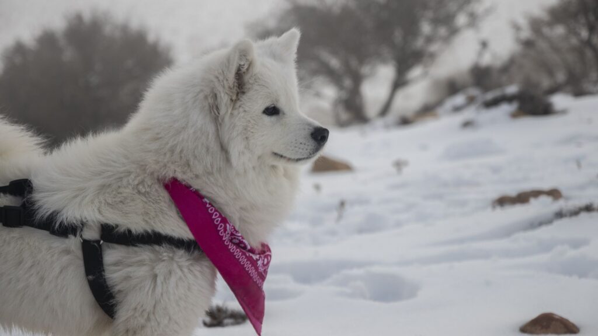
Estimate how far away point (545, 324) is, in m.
2.168
